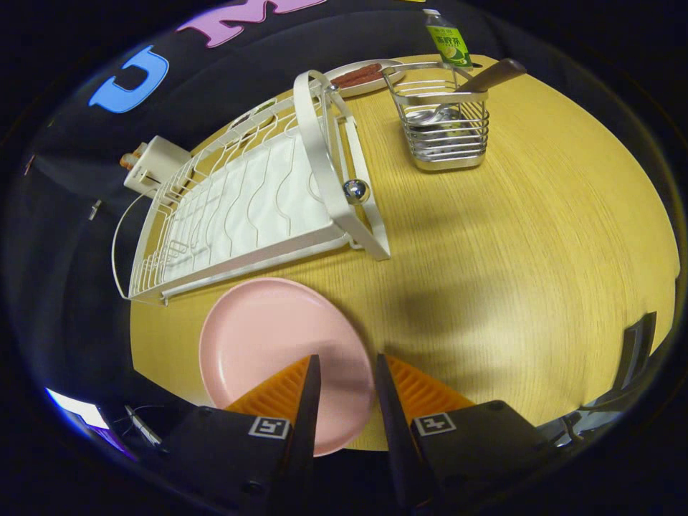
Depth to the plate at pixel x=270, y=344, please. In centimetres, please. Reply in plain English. Along the camera's viewing axis, the plate at pixel x=270, y=344 is 19.9 cm out.
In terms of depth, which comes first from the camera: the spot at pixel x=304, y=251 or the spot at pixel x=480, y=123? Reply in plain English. Of the spot at pixel x=304, y=251 and the spot at pixel x=480, y=123, the lower depth value goes to the spot at pixel x=480, y=123.
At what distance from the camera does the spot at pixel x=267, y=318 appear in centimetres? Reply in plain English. Relative to the camera, the spot at pixel x=267, y=318 sits at a depth of 20.8 cm.
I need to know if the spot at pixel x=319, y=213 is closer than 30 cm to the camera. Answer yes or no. yes
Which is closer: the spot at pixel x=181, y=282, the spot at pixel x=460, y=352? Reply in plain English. The nearer to the camera, of the spot at pixel x=181, y=282 and the spot at pixel x=460, y=352, is the spot at pixel x=460, y=352.
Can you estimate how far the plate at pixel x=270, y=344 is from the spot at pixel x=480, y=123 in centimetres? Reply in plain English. The Euclidean distance from the spot at pixel x=480, y=123 to the plate at pixel x=270, y=344 measures 28.3 cm.
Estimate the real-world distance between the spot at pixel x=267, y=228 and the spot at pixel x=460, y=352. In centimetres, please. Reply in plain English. The direct distance between the spot at pixel x=267, y=228 and the spot at pixel x=460, y=352 works out to 23.1 cm.
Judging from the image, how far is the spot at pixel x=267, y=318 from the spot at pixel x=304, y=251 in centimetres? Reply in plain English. Measured point to point, the spot at pixel x=267, y=318 and the spot at pixel x=304, y=251 are 8.1 cm apart.
